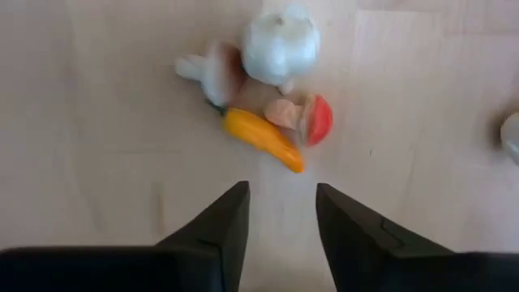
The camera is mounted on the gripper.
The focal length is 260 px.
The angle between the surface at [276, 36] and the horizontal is 35°.
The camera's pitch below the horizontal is 70°.
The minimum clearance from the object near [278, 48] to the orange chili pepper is 0.02 metres.
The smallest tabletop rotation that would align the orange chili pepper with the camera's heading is 51°.
